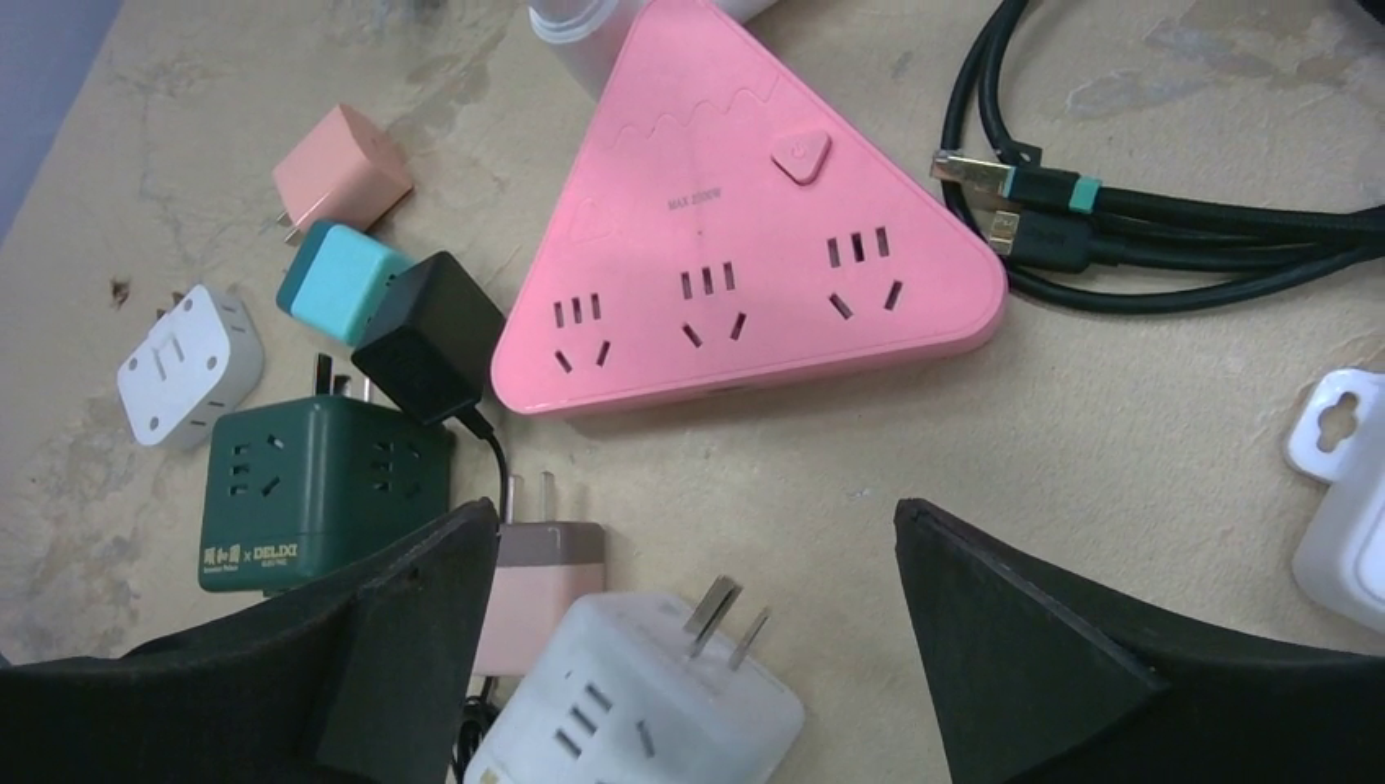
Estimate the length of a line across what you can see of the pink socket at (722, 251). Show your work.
Actual size ≈ 12.4 cm
Opposite edges: (564, 186), (964, 352)
Size in the image = √((964 - 564)² + (352 - 186)²) = 433 px
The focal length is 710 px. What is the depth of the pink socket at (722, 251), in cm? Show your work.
Depth = focal length · actual size / size in the image = 710 · 12.4 / 433 = 20.3 cm
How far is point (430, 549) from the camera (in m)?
0.115
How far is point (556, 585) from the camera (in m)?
0.204
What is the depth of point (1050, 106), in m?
0.205
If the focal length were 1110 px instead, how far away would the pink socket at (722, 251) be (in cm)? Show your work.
Depth = focal length · actual size / size in the image = 1110 · 12.4 / 433 = 31.8 cm
